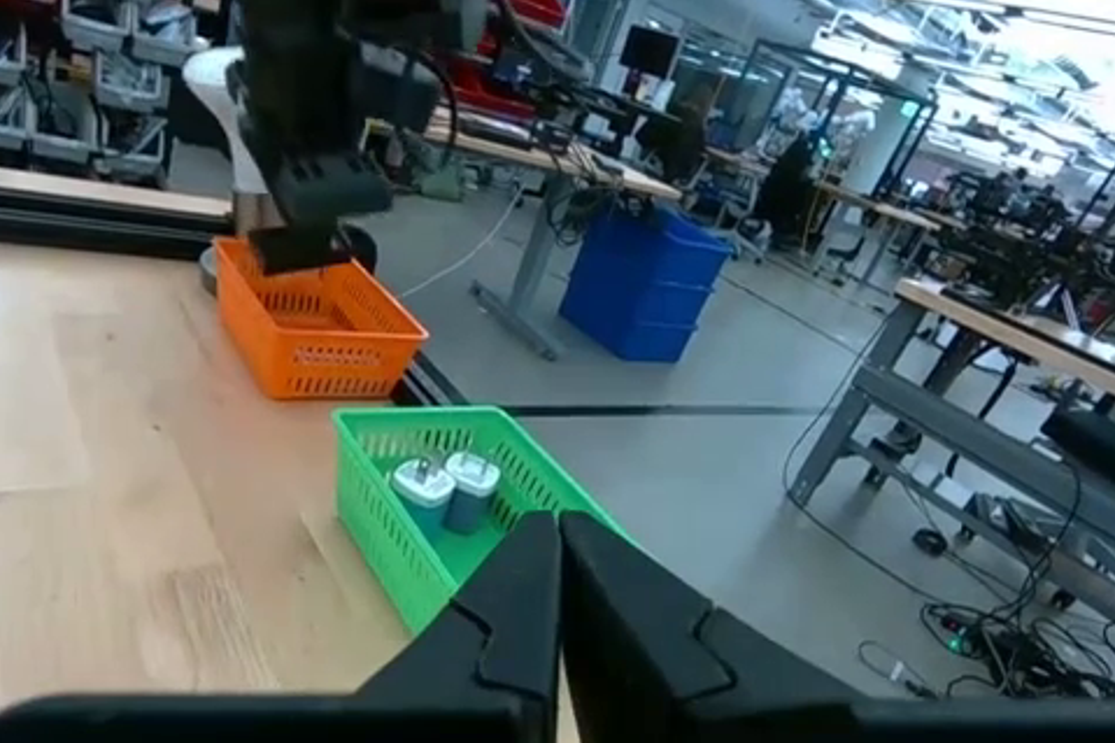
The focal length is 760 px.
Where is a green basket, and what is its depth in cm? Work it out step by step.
Location: (387, 434)
Edges: (352, 534), (533, 442)
Size in pixels = sqrt((533 - 352)**2 + (534 - 442)**2) = 203 px
Physical size ~ 11.3 cm
Distance = focal length * physical size / size in pixels = 760 * 11.3 / 203 = 42.3 cm
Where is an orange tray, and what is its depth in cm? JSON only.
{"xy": [329, 338], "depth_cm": 47.5}
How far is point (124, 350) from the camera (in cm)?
48.9
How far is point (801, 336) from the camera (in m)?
4.48
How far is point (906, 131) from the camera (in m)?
4.66
